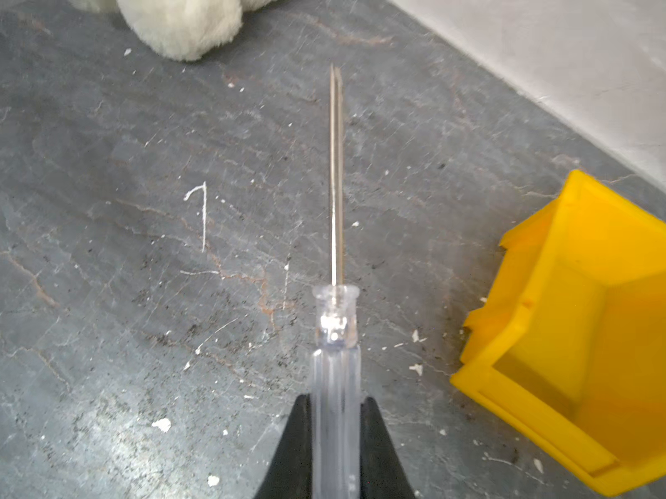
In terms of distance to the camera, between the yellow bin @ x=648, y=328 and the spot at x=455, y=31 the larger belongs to the spot at x=455, y=31.
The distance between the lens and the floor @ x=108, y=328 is 0.230 m.
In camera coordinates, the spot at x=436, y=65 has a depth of 0.362 m.
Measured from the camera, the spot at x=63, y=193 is 0.269 m away.
